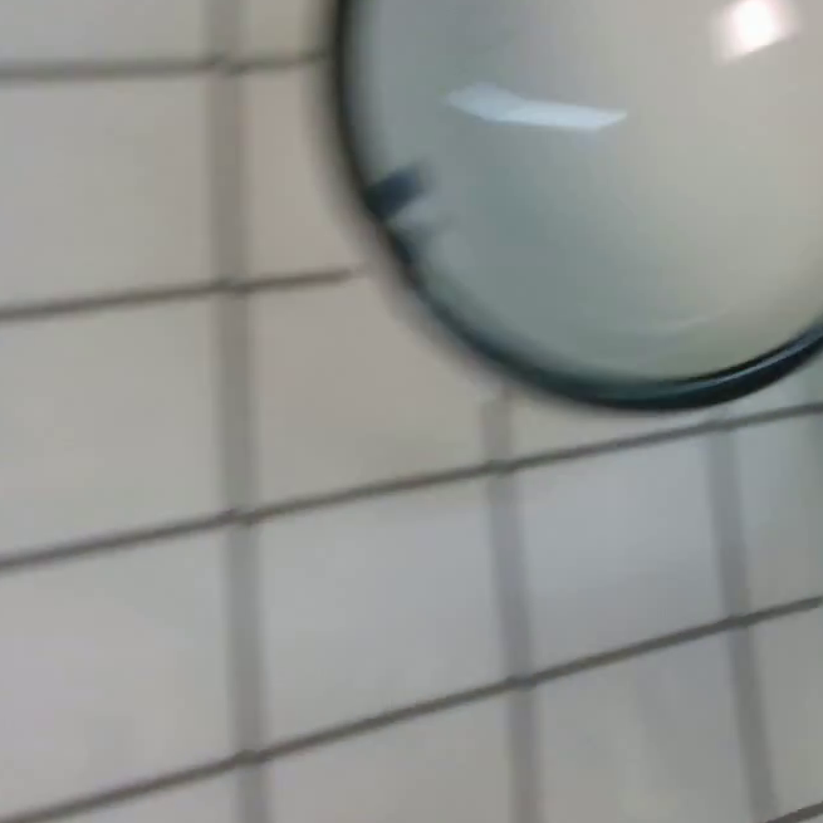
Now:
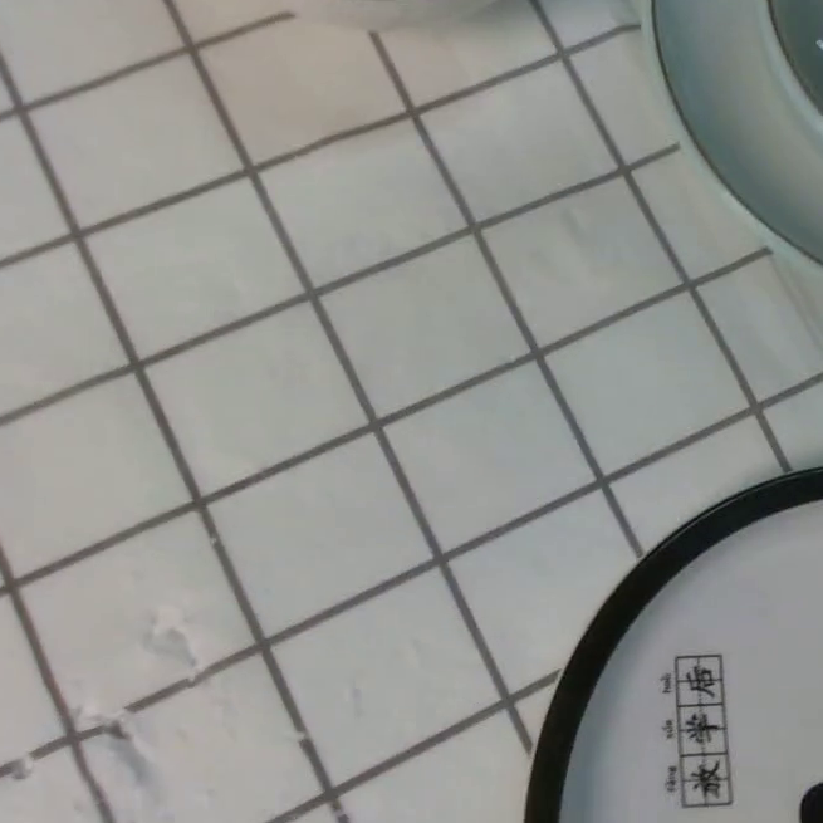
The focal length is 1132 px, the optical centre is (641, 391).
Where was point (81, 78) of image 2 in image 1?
[4, 292]
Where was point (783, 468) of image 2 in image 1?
out of view
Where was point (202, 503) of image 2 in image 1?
out of view
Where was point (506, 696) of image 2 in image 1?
out of view
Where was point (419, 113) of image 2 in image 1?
[512, 468]
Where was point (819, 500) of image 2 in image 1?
out of view
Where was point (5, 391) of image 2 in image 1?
out of view
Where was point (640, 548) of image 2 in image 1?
out of view
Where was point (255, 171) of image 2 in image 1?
[249, 512]
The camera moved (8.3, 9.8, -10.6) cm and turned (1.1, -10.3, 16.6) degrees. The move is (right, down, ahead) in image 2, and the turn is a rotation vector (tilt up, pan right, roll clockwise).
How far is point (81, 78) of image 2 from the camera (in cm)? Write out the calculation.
In image 1: (4, 292)
Lens distortion: small
Without the rotation = (4, 292) rotated by (-1.1, 10.3, -16.6) degrees = (249, 464)
Shift in y = 464 - 78 = 386 px
Pixels from centre = 464 - 391 = 73 px
Depth = (focal length × move down - pixels from centre × move ahead) / shift = (1132 × 9.8 - 73 × (-10.6)) / 386 = (11093.6 - (-773.8)) / 386 = 11867.4 / 386 = 30.7 cm
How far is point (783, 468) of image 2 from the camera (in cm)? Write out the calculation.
In image 1: out of view, so can't triangulate
Estimated depth ≈ 31.1 cm
